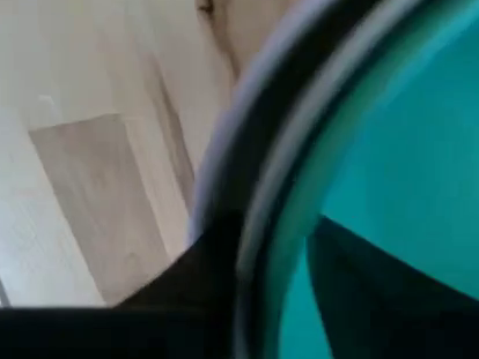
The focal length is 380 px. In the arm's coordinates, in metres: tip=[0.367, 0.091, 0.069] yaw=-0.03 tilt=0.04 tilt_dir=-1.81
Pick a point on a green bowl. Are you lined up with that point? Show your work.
Green bowl: pixel (449, 133)
Spot straight below the gripper: (277, 232)
Offset right in the picture ≈ 0.063 m
Offset up in the picture ≈ 0.019 m
Picture right, in the arm's axes = (cos(yaw), sin(yaw)) = (cos(-0.03), sin(-0.03)) = (1.000, -0.030)
Picture up, in the arm's axes = (-sin(yaw), cos(yaw)) = (0.030, 1.000)
Move = offset right × picture right + offset up × picture up = 0.063 × (1.000, -0.030) + 0.019 × (0.030, 1.000) = (0.064, 0.017) m
Goal = tip + move = (0.367, 0.091) + (0.064, 0.017) = (0.431, 0.108) m
Length of the move = √(0.064² + 0.017²) = 0.066 m
Lined up (within 0.02 m)? 0.066 ≥ 0.02, so no
